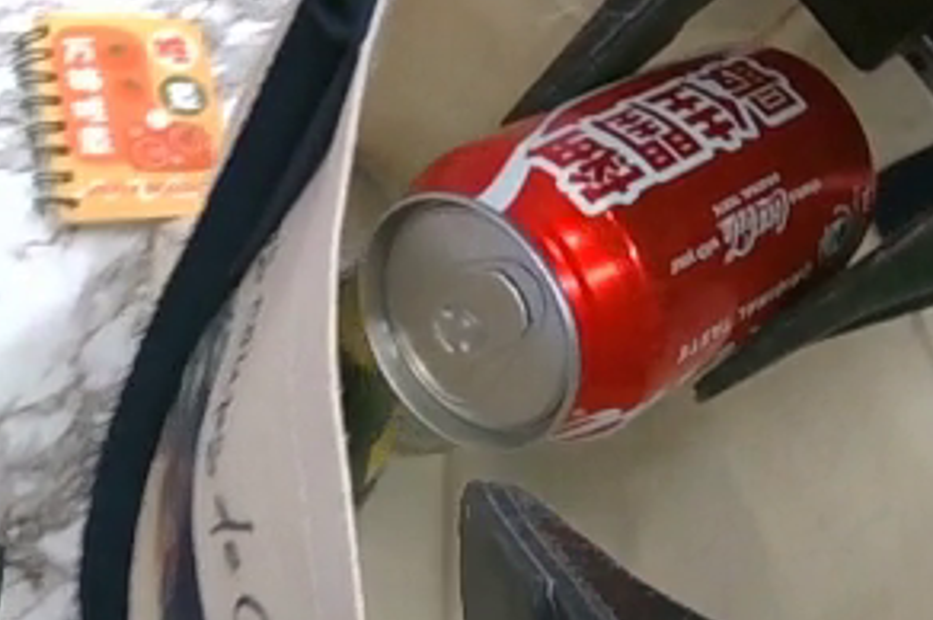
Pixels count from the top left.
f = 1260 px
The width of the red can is six centimetres.
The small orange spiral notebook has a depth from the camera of fifty-five centimetres.
